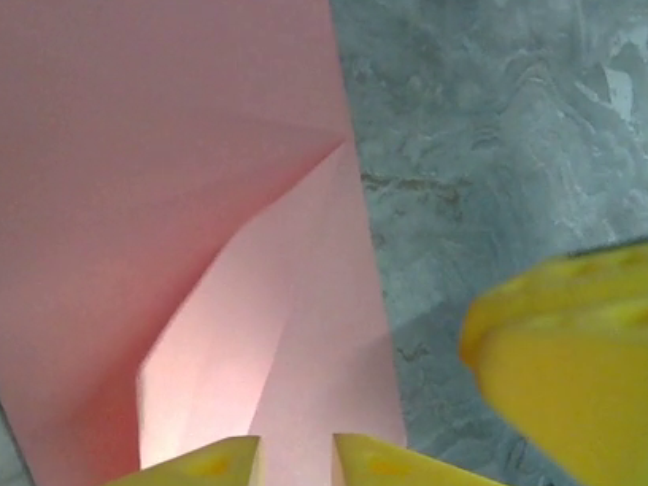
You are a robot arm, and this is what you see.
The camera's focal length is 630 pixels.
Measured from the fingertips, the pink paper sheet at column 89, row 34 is 8.1 cm away.
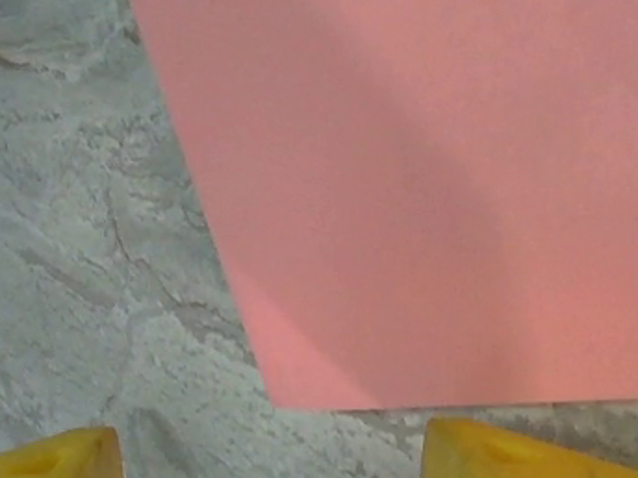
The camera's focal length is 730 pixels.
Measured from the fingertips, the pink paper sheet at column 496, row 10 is 6.2 cm away.
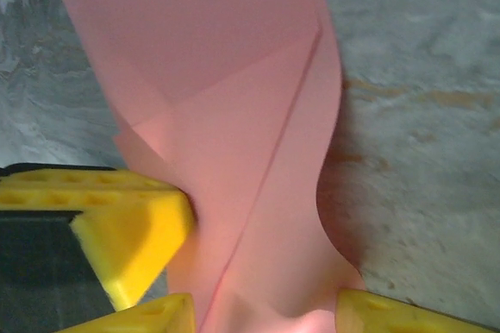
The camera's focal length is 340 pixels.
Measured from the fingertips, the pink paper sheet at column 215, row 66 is 7.0 cm away.
